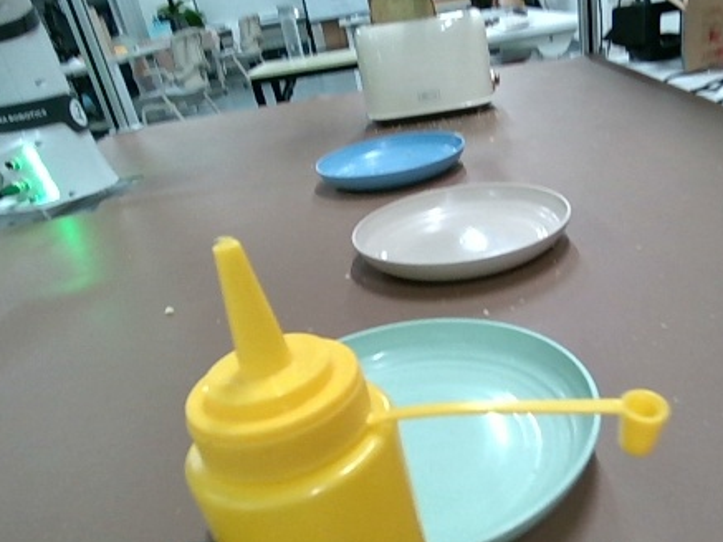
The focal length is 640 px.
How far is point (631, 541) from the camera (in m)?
0.272
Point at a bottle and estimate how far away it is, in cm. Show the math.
Position in the image: (320, 527)
Edges: (200, 507), (406, 468)
Size in pixels = √((406 - 200)² + (507 - 468)²) = 210 px
Actual size ≈ 4.3 cm
Depth = focal length × actual size / size in pixels = 640 × 4.3 / 210 = 13.1 cm
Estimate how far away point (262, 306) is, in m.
0.128
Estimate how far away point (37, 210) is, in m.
0.927
